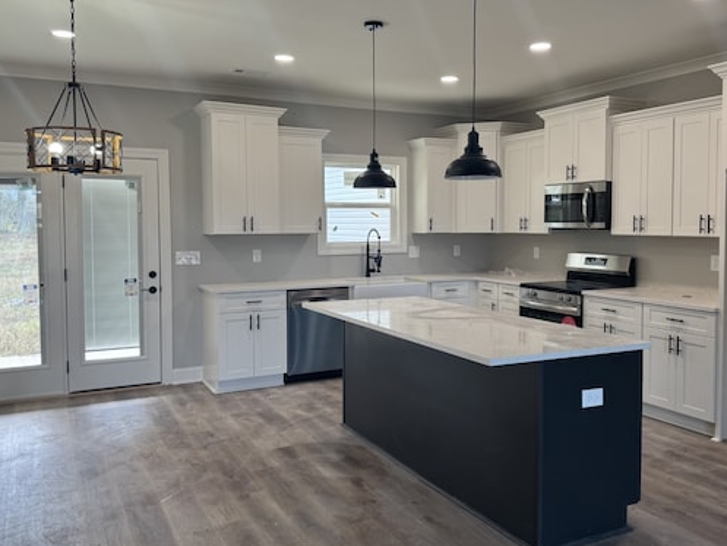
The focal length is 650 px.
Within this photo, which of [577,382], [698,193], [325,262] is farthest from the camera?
[325,262]

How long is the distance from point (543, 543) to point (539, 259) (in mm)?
4278

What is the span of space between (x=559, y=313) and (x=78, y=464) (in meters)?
3.79

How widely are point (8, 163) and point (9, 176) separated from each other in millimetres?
111

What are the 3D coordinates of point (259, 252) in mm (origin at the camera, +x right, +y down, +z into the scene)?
(-1019, -205, 6459)

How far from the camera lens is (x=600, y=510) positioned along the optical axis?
10.1ft

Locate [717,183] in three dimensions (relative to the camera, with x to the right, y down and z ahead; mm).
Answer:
(2512, -632, 4485)

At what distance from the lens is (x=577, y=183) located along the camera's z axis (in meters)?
5.68

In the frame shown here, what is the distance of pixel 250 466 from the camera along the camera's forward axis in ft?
13.5

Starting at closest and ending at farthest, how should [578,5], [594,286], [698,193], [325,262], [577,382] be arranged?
[577,382] < [578,5] < [698,193] < [594,286] < [325,262]

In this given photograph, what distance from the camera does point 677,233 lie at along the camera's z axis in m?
4.87

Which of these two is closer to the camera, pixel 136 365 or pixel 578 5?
pixel 578 5

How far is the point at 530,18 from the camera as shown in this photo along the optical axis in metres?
4.05

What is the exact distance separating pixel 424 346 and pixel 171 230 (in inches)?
134

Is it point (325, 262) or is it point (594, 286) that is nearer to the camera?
point (594, 286)

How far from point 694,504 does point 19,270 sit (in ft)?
17.2

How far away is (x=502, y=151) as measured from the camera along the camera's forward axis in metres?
6.71

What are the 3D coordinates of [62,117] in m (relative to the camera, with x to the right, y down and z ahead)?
(-2.59, -1.34, 5.67)

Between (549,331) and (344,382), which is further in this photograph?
(344,382)

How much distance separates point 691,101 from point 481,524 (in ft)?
11.3

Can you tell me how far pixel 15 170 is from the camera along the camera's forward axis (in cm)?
545

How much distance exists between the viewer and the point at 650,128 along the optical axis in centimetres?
503

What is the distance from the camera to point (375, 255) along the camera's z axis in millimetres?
6983
